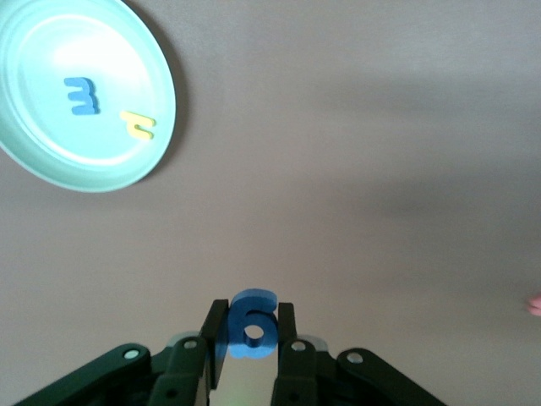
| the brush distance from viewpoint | Can't see any brush. |
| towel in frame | No. |
| small yellow hooked letter position in the image | x=138, y=124 |
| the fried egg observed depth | Not visible. |
| lens-to-blue e-like letter distance | 33 centimetres. |
| d(the spot at pixel x=379, y=250, the spot at pixel x=413, y=309) | 11 centimetres. |
| real distance the spot at pixel x=115, y=289 to the spot at pixel x=312, y=365 | 41 centimetres. |
